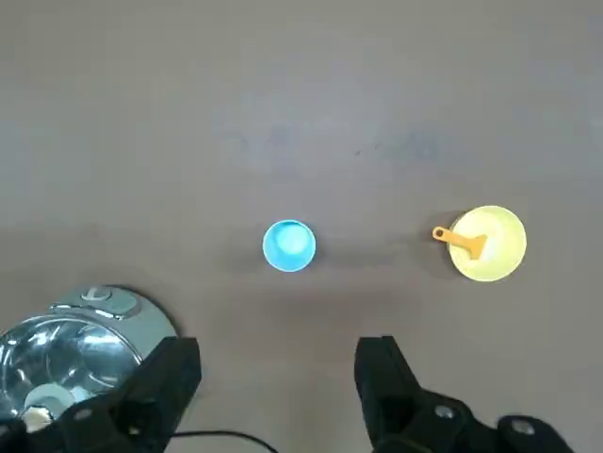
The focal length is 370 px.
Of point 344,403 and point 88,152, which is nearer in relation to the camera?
point 88,152

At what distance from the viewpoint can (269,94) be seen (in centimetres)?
58.1

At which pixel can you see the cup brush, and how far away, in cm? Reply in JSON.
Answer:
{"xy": [460, 238], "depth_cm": 56.2}

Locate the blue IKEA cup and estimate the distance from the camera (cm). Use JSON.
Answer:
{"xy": [287, 245], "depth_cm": 60.3}

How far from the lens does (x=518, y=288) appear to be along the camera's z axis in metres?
0.614

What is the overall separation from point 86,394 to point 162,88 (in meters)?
0.503

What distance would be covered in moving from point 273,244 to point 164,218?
0.636ft

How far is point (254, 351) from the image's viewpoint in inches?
25.18

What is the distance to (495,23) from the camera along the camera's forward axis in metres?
0.562

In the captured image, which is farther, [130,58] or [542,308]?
[542,308]

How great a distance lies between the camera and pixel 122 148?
0.596 metres

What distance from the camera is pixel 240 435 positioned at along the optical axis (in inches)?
26.10

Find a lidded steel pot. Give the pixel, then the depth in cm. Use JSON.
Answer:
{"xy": [76, 349], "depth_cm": 57.1}

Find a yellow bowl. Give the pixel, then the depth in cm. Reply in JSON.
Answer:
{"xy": [504, 256], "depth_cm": 58.6}

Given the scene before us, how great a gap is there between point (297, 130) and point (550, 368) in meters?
0.599

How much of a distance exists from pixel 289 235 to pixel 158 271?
0.770ft

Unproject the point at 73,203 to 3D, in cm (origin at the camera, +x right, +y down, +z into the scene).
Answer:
(-39.1, -4.6, 61.1)

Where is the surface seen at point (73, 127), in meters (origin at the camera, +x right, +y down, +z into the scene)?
(-0.380, -0.168, 0.594)

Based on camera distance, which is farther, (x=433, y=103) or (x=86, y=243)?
(x=86, y=243)

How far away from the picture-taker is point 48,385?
0.524 m

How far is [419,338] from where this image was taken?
628mm
